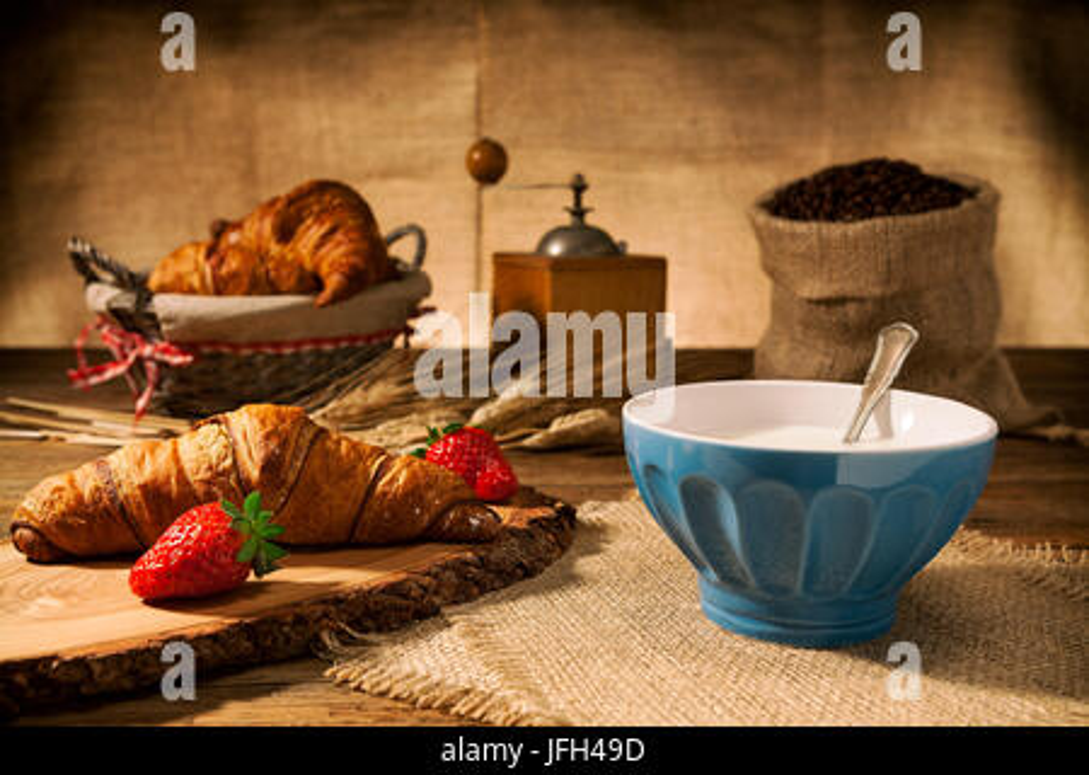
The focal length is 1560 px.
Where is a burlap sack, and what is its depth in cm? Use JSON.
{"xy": [889, 291], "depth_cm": 84.2}
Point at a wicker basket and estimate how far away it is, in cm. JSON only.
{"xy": [238, 347], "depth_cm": 82.2}
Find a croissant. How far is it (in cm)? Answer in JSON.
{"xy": [235, 468], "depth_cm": 56.4}
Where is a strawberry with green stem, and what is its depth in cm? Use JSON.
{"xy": [209, 550], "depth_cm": 52.1}
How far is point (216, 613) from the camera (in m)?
0.518
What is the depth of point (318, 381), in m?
0.838
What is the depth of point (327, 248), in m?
0.852
